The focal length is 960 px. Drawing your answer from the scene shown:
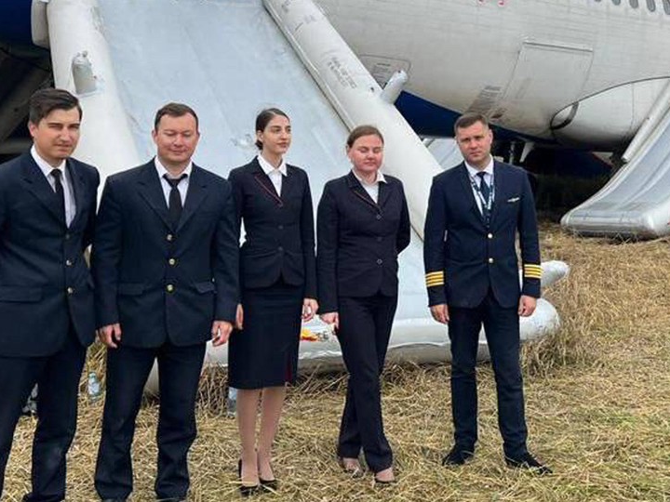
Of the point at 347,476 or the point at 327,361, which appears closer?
the point at 347,476

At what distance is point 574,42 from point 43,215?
8.98 m

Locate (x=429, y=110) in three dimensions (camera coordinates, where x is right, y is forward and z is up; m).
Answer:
(1.03, 10.33, 1.53)

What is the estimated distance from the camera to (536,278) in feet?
12.4

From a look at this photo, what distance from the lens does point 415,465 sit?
3.92 meters

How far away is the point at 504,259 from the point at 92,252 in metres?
1.57

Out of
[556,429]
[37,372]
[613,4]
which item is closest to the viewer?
[37,372]

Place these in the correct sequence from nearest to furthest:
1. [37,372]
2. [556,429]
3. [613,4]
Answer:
[37,372] → [556,429] → [613,4]

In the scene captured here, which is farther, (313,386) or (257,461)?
(313,386)

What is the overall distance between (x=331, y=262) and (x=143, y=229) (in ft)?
2.48

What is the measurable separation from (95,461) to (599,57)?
29.4ft

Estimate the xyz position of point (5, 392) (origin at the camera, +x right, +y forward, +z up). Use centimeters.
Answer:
(-102, 307, -44)

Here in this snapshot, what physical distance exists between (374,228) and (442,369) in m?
1.70

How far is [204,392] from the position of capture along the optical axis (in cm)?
464

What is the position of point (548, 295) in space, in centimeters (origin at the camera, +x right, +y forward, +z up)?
(156, 690, -32)

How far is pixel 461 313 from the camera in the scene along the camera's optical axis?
12.6 ft

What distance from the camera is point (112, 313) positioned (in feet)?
10.6

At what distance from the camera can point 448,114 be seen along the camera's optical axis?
414 inches

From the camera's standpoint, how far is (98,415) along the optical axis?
4573 millimetres

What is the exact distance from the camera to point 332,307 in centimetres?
365

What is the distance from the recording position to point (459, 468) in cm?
389

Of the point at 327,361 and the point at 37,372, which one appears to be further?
the point at 327,361

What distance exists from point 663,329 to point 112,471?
407cm
